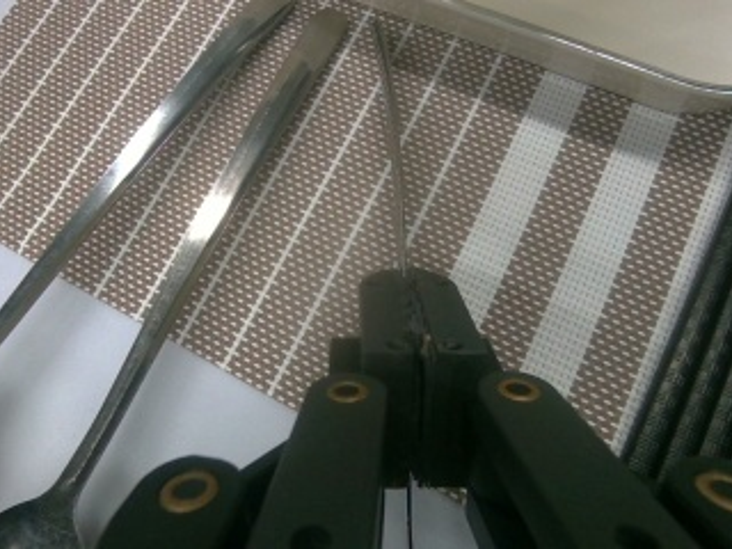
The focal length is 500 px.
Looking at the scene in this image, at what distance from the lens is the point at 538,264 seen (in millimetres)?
115

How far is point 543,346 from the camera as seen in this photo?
0.11 meters

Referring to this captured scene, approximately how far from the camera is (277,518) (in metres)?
0.05

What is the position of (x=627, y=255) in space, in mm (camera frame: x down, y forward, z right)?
(-4, 115, 60)

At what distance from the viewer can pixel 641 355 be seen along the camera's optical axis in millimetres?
109

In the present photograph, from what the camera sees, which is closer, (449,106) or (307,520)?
(307,520)

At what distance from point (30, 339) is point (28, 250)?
2.4 centimetres

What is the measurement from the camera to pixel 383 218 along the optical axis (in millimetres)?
121

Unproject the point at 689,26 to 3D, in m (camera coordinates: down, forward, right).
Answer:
(-0.063, 0.127, 0.082)

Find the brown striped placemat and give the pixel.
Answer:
[250, 229]

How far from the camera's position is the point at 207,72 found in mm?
126

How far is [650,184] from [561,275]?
3.2 cm

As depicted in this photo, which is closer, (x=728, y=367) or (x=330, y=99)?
(x=728, y=367)

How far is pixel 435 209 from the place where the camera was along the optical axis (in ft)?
0.40

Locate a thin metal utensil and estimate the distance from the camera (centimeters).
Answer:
[392, 149], 12.5 centimeters

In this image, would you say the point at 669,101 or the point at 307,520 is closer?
the point at 307,520

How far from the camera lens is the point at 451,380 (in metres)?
0.07

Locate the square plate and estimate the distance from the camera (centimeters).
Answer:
[607, 56], 11.1 centimeters

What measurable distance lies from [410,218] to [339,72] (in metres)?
0.05

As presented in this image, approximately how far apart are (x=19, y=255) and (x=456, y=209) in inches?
4.41
